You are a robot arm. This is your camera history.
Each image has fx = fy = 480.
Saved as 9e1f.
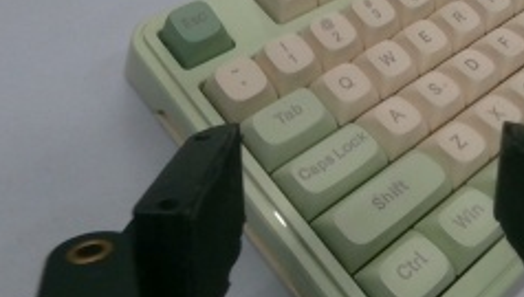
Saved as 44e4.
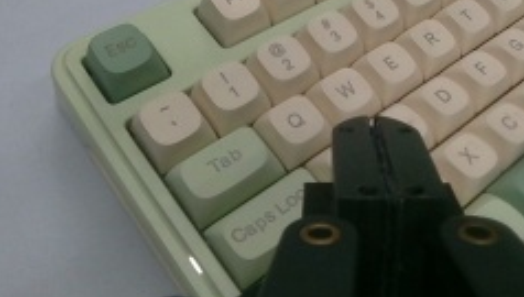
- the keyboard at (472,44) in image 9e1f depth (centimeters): 17.1
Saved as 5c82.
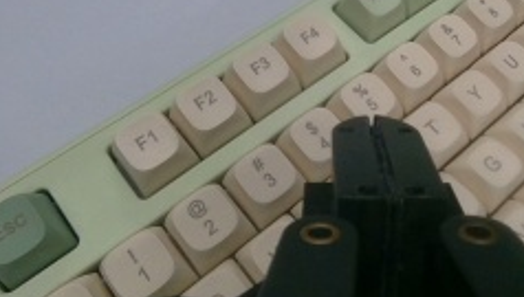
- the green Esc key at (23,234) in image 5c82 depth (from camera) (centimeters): 12.3
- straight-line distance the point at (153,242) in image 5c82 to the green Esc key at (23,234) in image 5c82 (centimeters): 3.1
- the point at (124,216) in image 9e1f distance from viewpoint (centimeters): 16.4
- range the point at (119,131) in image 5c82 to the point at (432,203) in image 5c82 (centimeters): 8.9
